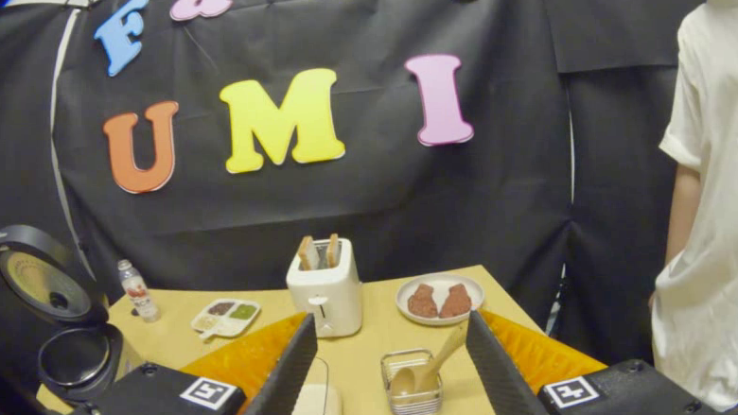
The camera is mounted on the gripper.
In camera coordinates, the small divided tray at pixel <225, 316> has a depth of 0.644 m.
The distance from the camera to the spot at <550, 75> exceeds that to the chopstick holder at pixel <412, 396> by 0.493 m.
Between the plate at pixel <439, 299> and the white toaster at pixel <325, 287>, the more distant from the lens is the plate.
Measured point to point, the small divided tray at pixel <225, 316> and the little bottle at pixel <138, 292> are 0.243 m apart.
